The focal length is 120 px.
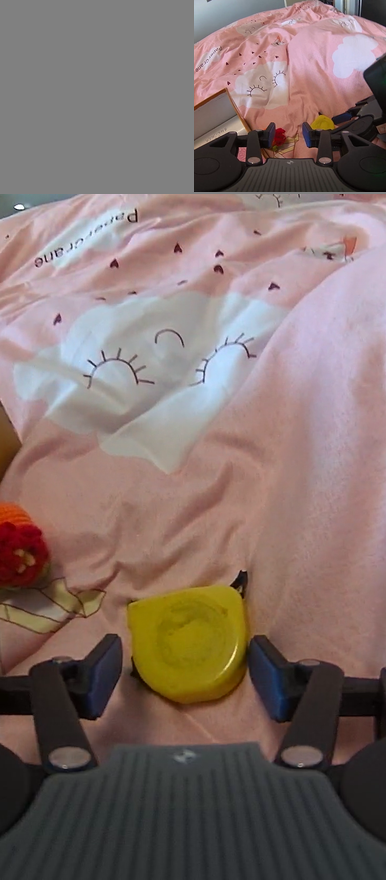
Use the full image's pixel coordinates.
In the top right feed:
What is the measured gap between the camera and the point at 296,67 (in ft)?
1.12

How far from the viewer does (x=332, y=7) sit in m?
0.80

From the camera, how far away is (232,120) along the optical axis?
0.25 m

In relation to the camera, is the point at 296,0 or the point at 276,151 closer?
the point at 276,151

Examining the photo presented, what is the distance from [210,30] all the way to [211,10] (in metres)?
0.31

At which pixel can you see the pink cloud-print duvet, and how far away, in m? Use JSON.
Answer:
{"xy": [305, 61], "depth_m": 0.327}

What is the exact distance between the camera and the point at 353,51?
0.832 feet

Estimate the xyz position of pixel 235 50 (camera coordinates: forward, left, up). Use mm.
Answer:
(460, 237, 198)

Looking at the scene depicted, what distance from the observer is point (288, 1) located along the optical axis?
154.6cm

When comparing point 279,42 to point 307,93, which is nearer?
point 307,93

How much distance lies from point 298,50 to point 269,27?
44.5cm

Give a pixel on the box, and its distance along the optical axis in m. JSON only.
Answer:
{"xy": [208, 104], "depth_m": 0.200}

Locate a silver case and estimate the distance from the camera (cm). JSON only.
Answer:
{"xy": [216, 133], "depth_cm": 23.1}

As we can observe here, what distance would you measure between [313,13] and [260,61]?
61.7cm

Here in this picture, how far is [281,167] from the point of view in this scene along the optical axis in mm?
54

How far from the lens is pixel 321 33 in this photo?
0.34 metres

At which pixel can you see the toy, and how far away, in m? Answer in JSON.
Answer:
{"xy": [279, 136], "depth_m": 0.220}

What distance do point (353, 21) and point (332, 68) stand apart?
1.424 feet

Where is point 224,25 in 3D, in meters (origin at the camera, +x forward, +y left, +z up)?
(1.340, 0.951, 1.016)

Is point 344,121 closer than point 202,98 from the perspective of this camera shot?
Yes

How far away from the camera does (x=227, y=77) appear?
1.155 ft
